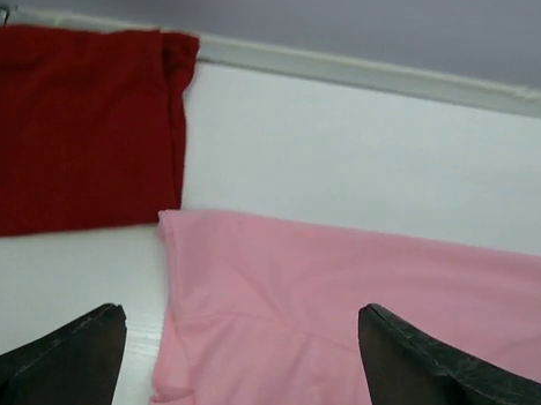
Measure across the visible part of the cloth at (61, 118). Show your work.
Actual span ≈ 20.1 cm
Opposite edges: (58, 230), (64, 31)
Apparent span = √((64 − 58)² + (230 − 31)²) = 199 px
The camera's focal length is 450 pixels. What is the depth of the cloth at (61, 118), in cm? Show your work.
Depth = focal length × actual span / apparent span = 450 × 20.1 / 199 = 45.5 cm
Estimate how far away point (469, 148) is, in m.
0.47
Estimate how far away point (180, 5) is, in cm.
47.2
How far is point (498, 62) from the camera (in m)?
0.46
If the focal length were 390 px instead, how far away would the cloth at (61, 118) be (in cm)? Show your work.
Depth = focal length × actual span / apparent span = 390 × 20.1 / 199 = 39.4 cm
